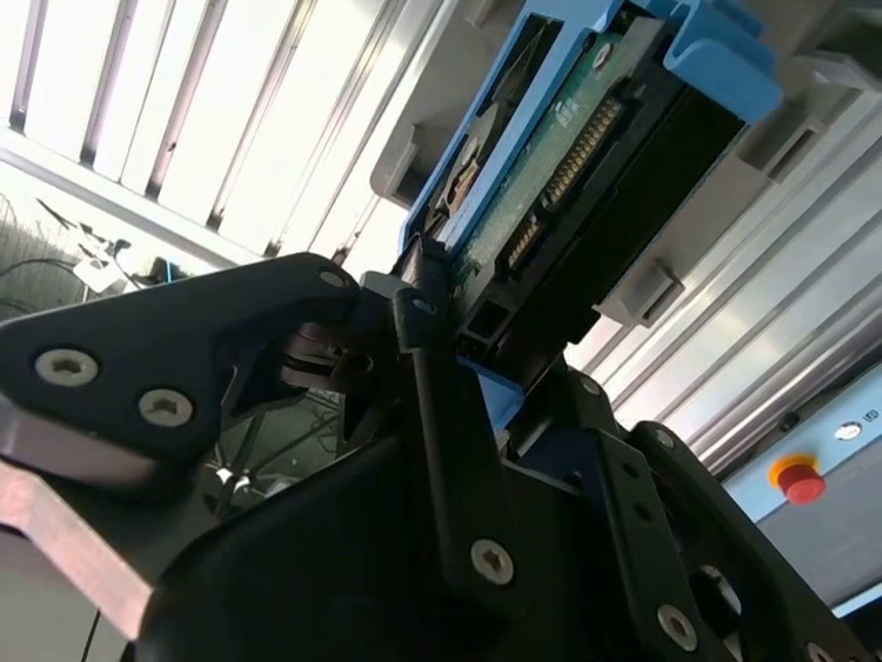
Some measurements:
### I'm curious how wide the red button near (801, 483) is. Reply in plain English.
Side to side, the width of the red button near (801, 483) is about 1.1 in.

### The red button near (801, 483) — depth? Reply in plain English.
The red button near (801, 483) appears at a camera distance of 15.7 in.

